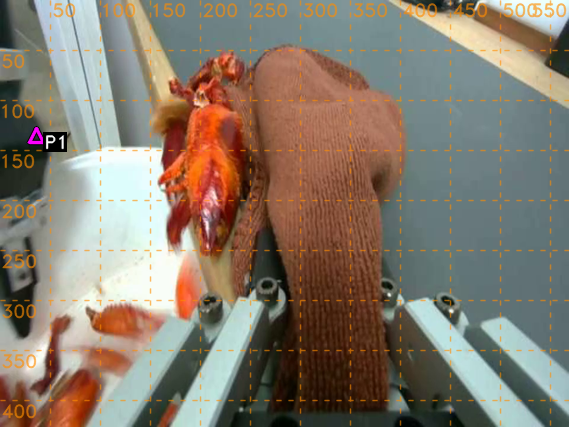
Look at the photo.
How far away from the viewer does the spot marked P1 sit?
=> Roughly 20.4 cm.
